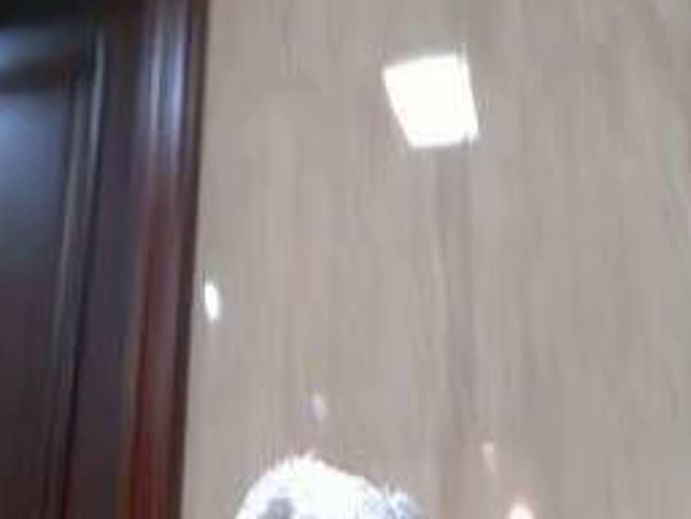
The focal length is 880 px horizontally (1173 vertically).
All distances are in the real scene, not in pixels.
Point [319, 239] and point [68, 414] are 0.328 m apart.
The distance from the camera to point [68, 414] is 0.918 m.
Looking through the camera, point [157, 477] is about 0.741 m away.
